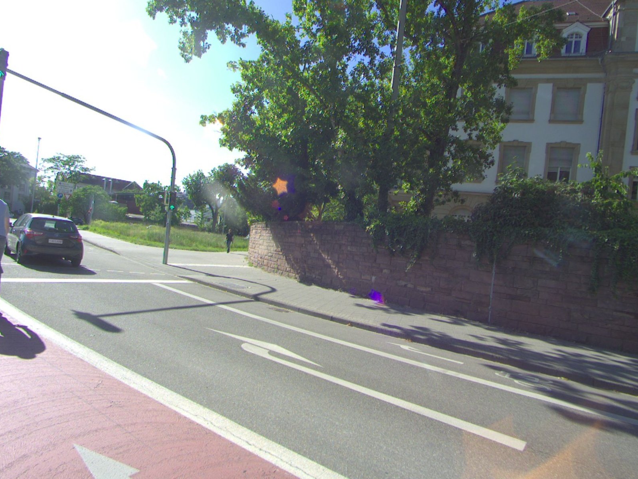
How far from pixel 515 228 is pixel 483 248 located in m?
0.90

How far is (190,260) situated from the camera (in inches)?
835

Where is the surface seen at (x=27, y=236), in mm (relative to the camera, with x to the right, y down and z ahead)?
(-8500, -84, 11320)

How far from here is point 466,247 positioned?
1078 centimetres

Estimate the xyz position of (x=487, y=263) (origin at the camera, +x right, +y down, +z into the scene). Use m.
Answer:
(4.38, 0.60, 10.34)

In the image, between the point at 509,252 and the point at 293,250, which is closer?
the point at 509,252

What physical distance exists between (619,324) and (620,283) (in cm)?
86

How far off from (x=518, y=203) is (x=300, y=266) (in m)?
8.50

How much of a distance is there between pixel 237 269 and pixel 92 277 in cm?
787

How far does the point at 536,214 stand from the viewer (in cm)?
1000

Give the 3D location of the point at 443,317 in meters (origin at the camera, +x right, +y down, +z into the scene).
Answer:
(3.33, 2.01, 10.57)

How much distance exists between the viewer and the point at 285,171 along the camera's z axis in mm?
16794

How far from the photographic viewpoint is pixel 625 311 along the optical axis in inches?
338

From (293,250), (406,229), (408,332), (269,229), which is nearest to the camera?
(408,332)

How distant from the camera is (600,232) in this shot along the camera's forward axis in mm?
9114

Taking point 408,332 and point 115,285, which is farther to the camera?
point 115,285

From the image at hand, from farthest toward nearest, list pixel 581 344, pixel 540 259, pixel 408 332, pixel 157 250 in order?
pixel 157 250 → pixel 540 259 → pixel 581 344 → pixel 408 332

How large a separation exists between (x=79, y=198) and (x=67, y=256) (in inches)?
3113

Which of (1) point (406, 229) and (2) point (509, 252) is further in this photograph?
(1) point (406, 229)

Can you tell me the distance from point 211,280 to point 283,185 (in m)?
5.05

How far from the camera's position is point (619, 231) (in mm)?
8793

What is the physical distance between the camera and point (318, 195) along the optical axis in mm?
15319

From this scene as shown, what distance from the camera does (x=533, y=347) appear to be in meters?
8.13
